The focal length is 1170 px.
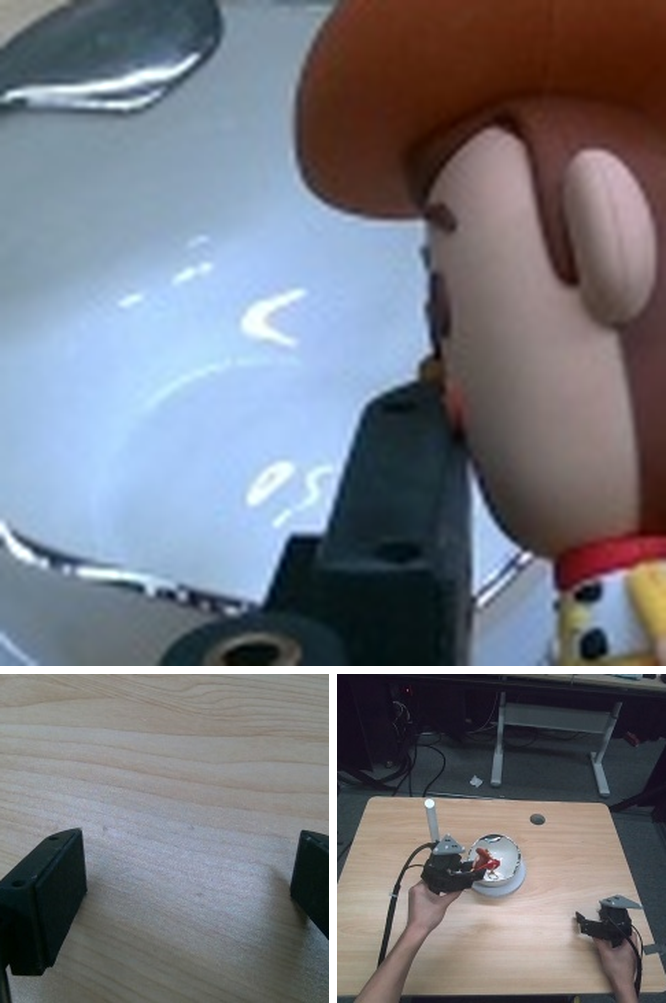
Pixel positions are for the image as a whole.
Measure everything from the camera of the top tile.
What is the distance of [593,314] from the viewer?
0.088m

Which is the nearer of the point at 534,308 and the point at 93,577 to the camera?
the point at 534,308

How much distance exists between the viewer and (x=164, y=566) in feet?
0.799

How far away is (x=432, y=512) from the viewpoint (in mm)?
82

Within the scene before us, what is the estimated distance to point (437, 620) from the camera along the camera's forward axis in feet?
0.248

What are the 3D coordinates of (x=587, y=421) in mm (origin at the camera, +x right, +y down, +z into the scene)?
(20, 7, 87)

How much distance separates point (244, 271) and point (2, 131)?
81 millimetres

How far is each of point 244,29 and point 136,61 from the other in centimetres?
4.3

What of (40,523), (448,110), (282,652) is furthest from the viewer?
(40,523)

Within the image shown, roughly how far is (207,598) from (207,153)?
110mm

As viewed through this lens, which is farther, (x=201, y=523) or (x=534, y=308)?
(x=201, y=523)

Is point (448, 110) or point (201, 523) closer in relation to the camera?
point (448, 110)

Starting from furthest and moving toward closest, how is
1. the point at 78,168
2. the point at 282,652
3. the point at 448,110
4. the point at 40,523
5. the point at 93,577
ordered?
the point at 40,523
the point at 78,168
the point at 93,577
the point at 448,110
the point at 282,652

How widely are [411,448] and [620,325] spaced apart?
0.76 inches

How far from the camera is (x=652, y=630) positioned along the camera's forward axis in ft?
0.264

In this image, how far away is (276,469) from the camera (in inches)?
10.12

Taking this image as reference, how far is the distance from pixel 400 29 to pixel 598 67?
0.017m

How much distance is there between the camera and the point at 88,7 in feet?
0.648

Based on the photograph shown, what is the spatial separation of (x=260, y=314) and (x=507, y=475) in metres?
0.175

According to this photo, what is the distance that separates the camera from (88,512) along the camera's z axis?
248 mm

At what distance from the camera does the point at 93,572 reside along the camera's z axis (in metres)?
0.163

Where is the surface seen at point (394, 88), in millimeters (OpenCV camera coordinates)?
(5, -20, 99)

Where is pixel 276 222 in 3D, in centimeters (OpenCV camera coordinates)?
(-1.1, -2.3, 25.6)
